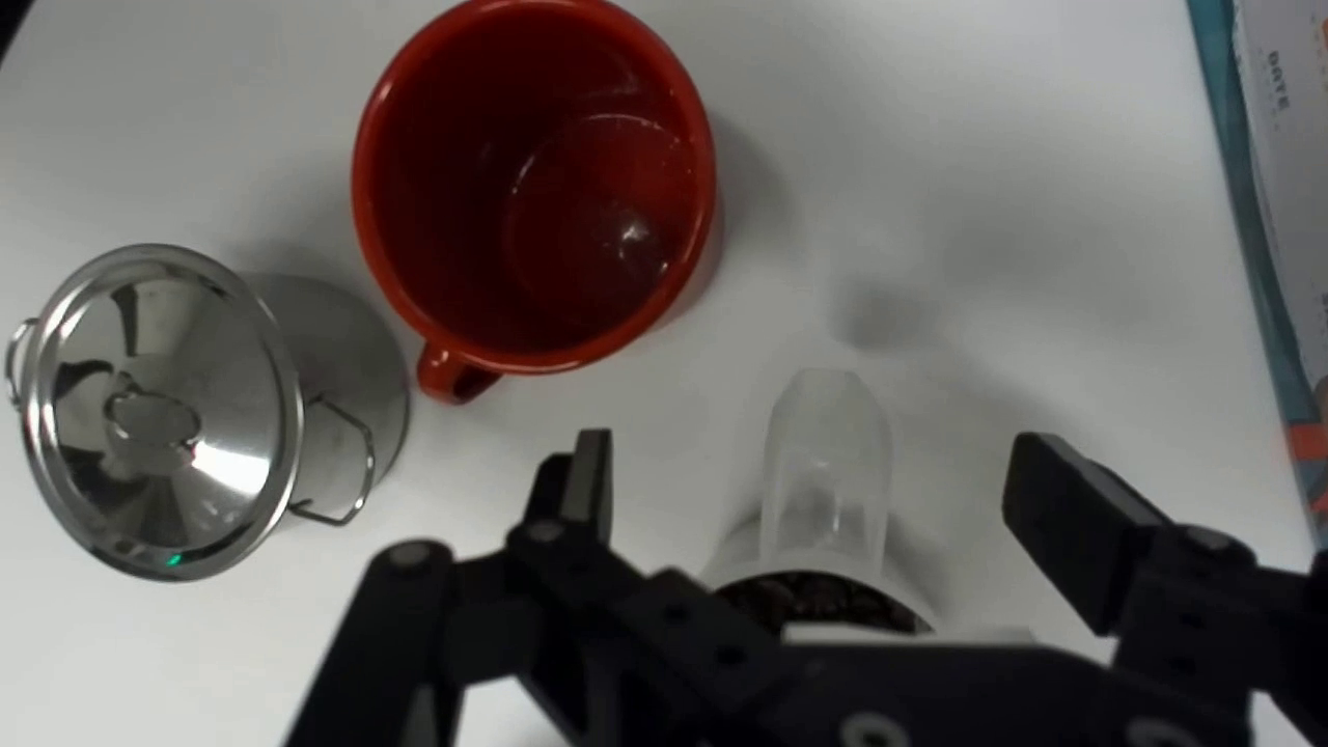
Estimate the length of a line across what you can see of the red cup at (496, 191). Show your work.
True size ≈ 9.3 cm
Edge pixels: (358, 234), (708, 127)
Apparent size = √((708 - 358)² + (234 - 127)²) = 366 px
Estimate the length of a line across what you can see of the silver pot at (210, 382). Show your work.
True size ≈ 9.2 cm
Edge pixels: (152, 245), (264, 537)
Apparent size = √((264 - 152)² + (537 - 245)²) = 313 px
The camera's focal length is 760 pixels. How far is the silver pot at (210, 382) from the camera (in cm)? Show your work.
Depth = focal length × true size / apparent size = 760 × 9.2 / 313 = 22.3 cm
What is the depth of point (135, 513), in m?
0.23
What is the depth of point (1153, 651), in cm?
8.8
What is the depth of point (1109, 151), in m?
0.23
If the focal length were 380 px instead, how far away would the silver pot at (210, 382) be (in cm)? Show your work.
Depth = focal length × true size / apparent size = 380 × 9.2 / 313 = 11.2 cm
